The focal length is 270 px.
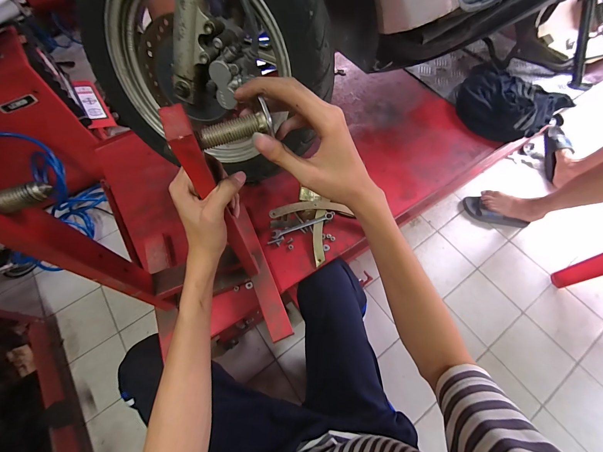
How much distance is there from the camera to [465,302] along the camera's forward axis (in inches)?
39.86

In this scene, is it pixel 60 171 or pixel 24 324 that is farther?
pixel 60 171

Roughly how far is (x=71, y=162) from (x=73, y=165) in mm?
17

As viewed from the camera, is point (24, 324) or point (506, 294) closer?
point (24, 324)

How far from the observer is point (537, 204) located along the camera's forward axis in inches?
41.51

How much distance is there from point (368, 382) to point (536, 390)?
2.504 ft

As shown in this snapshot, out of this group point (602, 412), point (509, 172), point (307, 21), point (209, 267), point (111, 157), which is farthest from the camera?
point (509, 172)

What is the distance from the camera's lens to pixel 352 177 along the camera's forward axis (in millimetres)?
257

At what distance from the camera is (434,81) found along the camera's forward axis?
85.5cm

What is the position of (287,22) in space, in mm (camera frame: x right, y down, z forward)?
(-20, -302, 405)

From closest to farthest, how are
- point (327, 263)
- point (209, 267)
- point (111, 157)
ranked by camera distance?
point (209, 267) → point (327, 263) → point (111, 157)

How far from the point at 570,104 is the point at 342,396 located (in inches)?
38.32

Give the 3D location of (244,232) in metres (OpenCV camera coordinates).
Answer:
(-0.118, 0.013, 0.568)

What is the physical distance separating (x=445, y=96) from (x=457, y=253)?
0.598m

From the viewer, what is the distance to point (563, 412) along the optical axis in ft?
2.821

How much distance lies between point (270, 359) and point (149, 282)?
0.644 metres

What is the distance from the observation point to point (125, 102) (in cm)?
54.4

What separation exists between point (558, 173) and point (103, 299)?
2.028m

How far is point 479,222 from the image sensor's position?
3.864ft

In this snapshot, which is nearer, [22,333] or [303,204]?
[303,204]

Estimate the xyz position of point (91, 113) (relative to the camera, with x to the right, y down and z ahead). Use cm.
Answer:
(-87.5, -46.8, 114.0)

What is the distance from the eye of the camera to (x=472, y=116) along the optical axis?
2.495 ft

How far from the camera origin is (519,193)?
1.214m
